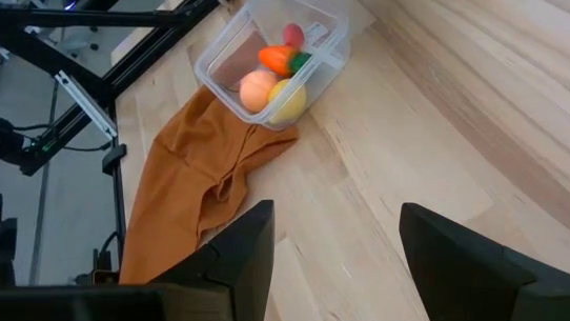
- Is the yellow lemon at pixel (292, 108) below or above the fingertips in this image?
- In the image, the yellow lemon at pixel (292, 108) is above the fingertips.
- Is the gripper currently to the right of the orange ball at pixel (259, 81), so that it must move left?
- Yes.
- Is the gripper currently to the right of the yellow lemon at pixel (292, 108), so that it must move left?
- Yes.
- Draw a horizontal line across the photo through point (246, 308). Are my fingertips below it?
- No.
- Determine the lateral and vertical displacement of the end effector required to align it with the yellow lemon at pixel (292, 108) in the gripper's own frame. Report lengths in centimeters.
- Move 1.9 cm to the left and 3.0 cm down.
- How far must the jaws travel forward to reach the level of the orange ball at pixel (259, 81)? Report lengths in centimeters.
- 33.1 cm ahead.
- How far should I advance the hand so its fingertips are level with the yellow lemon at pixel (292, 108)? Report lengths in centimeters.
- I'd say 29.8 cm.
